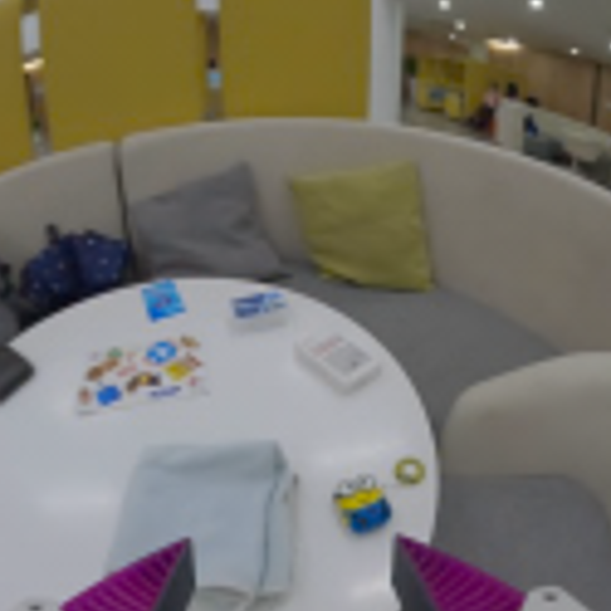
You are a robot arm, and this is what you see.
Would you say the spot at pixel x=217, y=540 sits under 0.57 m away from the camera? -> Yes
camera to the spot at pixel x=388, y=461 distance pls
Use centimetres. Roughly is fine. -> 51
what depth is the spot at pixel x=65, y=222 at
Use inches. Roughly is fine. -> 51
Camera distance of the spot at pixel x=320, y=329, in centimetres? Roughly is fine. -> 73
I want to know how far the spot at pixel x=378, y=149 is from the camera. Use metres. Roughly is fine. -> 1.31
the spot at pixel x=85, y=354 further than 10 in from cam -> Yes
